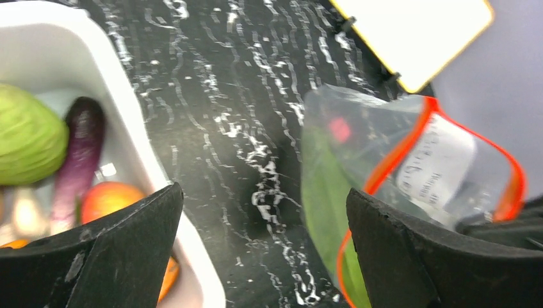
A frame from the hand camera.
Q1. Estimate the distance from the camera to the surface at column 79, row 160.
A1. 29.7 cm

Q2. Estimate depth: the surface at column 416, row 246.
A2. 7.8 cm

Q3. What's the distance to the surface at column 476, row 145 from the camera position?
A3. 18.7 cm

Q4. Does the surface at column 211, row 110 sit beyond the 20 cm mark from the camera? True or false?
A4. true

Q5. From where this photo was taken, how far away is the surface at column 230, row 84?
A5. 43.2 cm

